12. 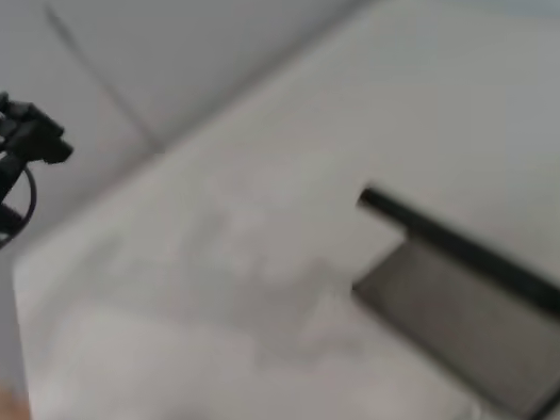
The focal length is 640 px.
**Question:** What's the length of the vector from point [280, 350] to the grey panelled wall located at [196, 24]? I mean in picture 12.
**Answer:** 0.417 m

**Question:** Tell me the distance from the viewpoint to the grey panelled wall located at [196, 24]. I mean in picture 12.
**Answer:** 0.716 m

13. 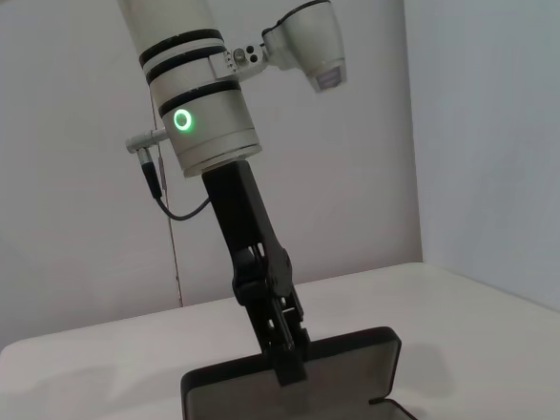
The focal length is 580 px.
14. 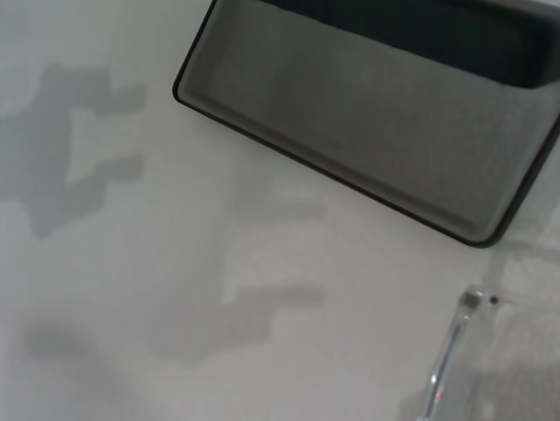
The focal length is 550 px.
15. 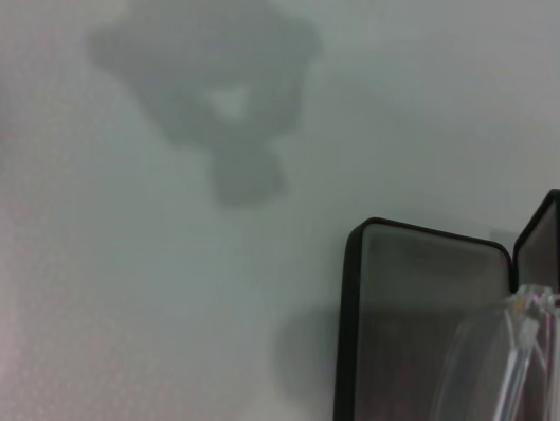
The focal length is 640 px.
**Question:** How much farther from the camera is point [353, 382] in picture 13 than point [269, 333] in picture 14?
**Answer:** 0.188 m

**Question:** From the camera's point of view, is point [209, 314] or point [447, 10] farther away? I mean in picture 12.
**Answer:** point [447, 10]

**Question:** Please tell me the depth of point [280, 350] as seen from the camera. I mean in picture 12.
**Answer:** 0.443 m

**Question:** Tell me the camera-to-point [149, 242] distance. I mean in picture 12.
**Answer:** 0.635 m

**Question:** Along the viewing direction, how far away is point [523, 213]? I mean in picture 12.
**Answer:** 0.434 m

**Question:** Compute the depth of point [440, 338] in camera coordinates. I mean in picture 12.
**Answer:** 0.384 m

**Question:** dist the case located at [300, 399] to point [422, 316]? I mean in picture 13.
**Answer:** 0.269 m

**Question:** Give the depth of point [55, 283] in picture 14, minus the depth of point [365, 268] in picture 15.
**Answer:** 0.059 m

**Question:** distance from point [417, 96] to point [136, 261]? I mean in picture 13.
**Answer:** 0.428 m

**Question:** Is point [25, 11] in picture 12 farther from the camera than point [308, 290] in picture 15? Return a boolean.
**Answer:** true

